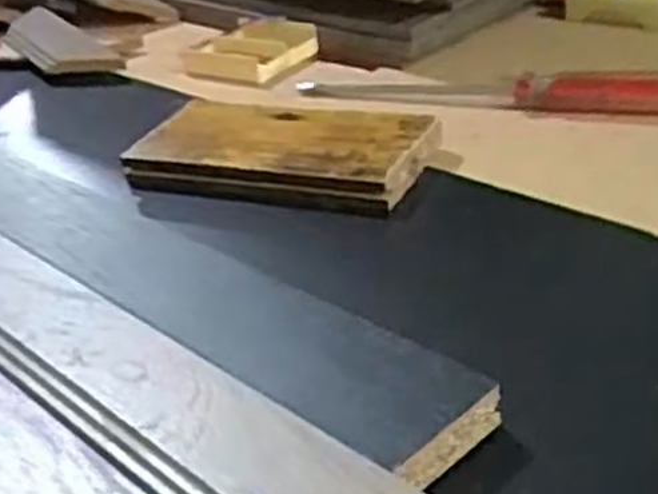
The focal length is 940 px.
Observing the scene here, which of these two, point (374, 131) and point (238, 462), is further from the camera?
point (374, 131)

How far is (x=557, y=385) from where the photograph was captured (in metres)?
0.32

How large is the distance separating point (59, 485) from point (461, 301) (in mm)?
161

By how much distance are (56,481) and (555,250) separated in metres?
0.21

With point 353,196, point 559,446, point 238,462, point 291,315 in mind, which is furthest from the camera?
point 353,196

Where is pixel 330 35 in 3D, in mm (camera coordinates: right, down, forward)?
(1, -144, 636)

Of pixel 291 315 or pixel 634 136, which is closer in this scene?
pixel 291 315

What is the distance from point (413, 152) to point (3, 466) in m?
0.24

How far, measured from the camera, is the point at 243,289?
369 millimetres

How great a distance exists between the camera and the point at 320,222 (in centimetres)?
43.5

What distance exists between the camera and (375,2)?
0.59m

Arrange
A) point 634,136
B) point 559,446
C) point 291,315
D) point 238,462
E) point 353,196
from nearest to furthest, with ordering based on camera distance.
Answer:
point 238,462
point 559,446
point 291,315
point 353,196
point 634,136

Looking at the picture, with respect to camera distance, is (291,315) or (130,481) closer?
(130,481)

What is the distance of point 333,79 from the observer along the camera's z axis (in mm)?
592

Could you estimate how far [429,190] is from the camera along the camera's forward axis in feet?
1.49

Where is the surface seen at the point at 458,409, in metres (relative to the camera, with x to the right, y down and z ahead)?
(0.040, 0.050, 0.287)

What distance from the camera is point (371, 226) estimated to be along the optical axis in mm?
427

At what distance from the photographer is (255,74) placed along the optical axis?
2.001 ft

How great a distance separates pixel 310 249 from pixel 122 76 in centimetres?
29.7

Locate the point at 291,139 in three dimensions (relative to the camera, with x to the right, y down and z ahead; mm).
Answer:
(-19, -55, 483)

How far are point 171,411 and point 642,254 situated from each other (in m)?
0.20

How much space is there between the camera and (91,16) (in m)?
0.77

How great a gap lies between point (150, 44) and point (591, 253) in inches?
16.81
